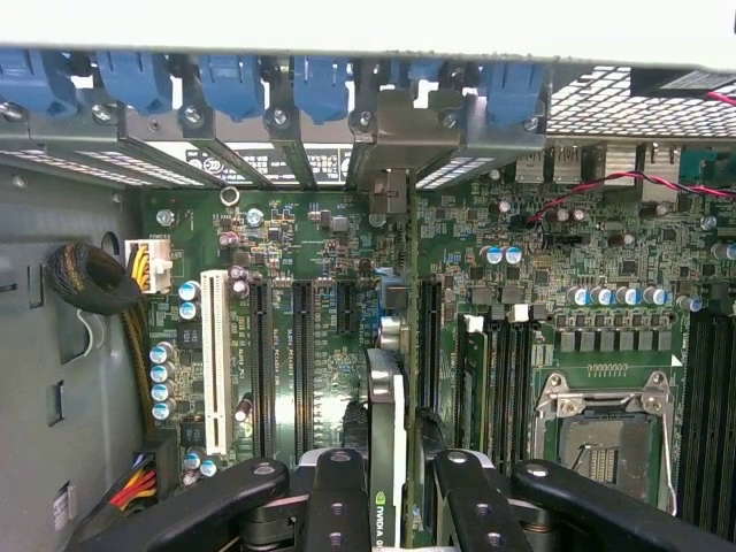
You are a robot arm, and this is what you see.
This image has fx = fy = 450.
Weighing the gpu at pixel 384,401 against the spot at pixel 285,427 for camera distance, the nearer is the gpu at pixel 384,401.
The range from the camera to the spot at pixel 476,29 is 6.9 centimeters.
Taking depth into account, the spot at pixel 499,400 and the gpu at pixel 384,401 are 11.0 centimeters apart.
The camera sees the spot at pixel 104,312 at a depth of 16.2 centimeters.
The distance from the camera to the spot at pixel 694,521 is 24.3 centimeters.
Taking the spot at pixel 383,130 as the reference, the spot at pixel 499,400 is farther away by 12.2 centimeters.
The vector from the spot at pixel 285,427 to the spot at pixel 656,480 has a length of 20.0 centimeters.
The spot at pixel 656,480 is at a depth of 24.1 centimeters.
